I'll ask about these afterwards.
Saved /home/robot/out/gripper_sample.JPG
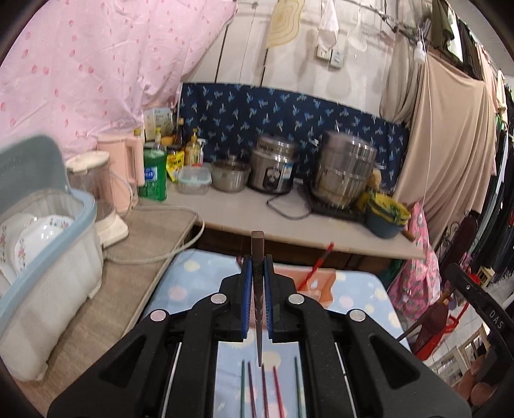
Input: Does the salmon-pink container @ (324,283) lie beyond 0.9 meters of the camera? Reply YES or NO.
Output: NO.
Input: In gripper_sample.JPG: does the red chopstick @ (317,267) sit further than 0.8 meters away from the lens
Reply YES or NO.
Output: NO.
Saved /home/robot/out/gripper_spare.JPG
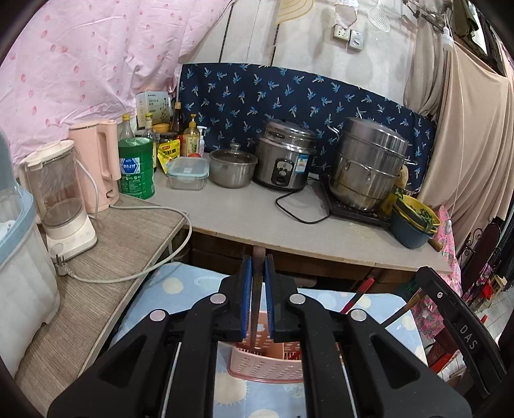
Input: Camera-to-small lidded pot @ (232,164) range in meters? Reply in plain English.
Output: It's roughly 0.683 meters from the lens.
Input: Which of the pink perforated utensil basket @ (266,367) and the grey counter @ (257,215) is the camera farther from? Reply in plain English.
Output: The grey counter is farther.
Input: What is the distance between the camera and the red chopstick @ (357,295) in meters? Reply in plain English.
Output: Close to 0.212 meters.
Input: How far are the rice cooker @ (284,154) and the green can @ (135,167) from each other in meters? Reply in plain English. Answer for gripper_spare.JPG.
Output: 0.503 meters
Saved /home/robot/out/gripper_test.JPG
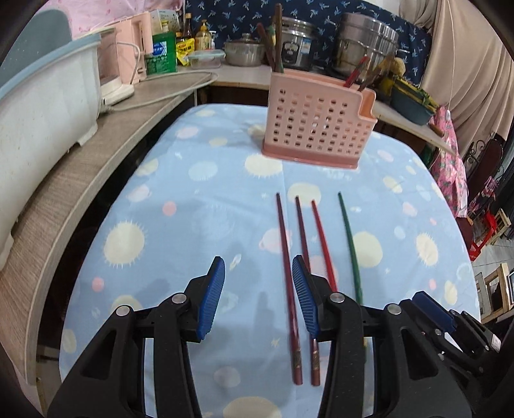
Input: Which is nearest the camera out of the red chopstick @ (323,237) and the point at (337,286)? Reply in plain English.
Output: The point at (337,286) is closer to the camera.
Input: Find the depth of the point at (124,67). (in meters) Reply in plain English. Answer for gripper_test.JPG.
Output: Depth: 0.367 meters.
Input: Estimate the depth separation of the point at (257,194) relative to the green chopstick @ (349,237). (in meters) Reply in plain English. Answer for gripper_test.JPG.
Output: The gap is 0.036 meters.
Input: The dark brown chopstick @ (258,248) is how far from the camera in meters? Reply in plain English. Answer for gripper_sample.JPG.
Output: Estimated at 0.114 meters.
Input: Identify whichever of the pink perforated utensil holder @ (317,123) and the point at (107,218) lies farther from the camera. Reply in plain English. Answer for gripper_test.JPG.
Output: The pink perforated utensil holder @ (317,123) is the farther one.
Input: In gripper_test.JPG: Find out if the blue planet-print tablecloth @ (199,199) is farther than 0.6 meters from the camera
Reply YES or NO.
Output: NO.
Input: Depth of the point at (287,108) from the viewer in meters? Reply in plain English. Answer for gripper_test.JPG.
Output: The depth is 0.262 meters.
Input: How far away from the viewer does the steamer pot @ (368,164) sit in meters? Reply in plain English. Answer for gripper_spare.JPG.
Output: The camera is 0.581 meters from the steamer pot @ (368,164).
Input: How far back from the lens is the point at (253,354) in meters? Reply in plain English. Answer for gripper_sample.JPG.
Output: I'd say 0.322 meters.
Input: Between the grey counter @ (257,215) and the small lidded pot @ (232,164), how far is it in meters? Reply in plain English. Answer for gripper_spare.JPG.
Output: Just about 0.212 meters.
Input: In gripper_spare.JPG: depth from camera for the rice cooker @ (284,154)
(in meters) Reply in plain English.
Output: That's 0.696 meters.
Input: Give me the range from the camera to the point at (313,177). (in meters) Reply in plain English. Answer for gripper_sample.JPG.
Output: The depth is 0.910 meters.
